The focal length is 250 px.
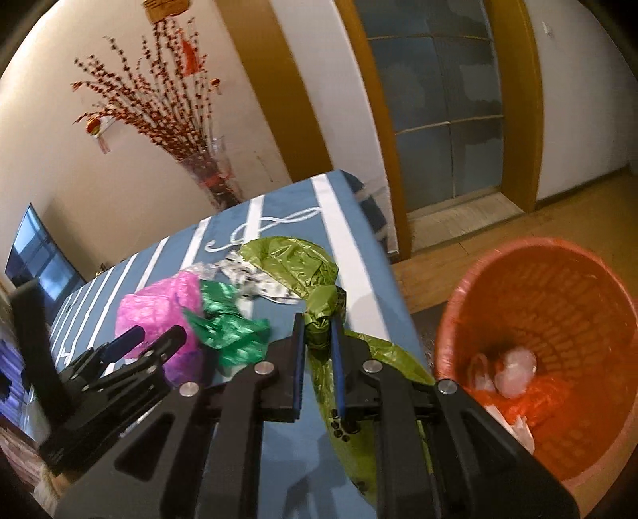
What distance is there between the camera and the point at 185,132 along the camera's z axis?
1.461 ft

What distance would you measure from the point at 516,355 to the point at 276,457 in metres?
0.38

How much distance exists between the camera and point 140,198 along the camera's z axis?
827 millimetres

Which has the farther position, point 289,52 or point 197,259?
point 289,52

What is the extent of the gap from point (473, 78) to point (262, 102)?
115.0 centimetres

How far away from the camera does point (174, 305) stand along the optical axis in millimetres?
217

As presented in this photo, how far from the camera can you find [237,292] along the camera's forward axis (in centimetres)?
27.3

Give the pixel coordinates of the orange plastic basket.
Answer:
(558, 279)

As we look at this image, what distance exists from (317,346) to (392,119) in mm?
1237

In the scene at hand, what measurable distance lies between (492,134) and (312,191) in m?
1.41

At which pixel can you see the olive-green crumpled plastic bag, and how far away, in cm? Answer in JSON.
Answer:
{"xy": [295, 259], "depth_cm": 15.7}

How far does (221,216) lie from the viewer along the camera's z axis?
0.48 metres

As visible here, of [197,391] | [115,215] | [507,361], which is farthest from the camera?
[115,215]

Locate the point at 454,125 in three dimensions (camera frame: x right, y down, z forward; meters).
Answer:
(0.756, -0.743, 1.046)

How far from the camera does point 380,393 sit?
0.06 metres

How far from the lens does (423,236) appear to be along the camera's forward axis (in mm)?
1302

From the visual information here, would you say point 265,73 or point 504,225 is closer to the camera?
point 265,73

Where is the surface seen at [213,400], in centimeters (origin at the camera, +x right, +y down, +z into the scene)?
(-3.4, 4.6, 6.6)

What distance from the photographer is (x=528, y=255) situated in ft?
0.69
